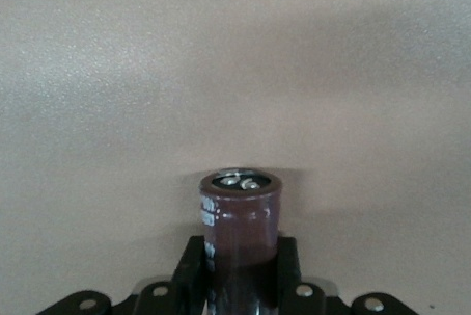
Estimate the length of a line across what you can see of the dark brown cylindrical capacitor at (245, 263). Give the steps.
Actual span: about 2.4 cm
Endpoints: (206, 263), (276, 263)
Span in the image = 276 - 206 = 70 px
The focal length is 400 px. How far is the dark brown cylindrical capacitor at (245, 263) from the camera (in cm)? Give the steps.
Distance from the camera = focal length * actual span / span in the image = 400 * 2.4 / 70 = 13.7 cm
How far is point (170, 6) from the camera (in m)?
0.150
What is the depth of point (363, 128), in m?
0.155
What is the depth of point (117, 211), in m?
0.163
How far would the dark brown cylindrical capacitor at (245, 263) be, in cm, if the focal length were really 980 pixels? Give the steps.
Distance from the camera = focal length * actual span / span in the image = 980 * 2.4 / 70 = 33.6 cm
